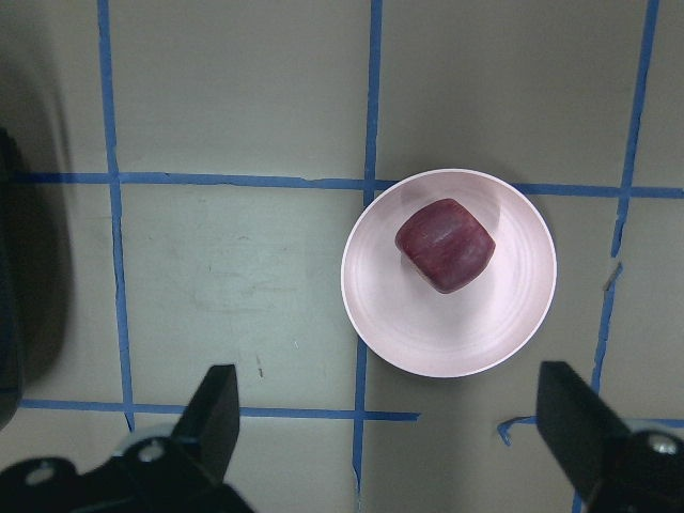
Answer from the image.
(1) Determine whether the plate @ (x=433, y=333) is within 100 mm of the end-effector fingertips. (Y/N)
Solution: N
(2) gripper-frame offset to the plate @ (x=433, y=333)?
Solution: 63 mm right; 107 mm down; 320 mm forward
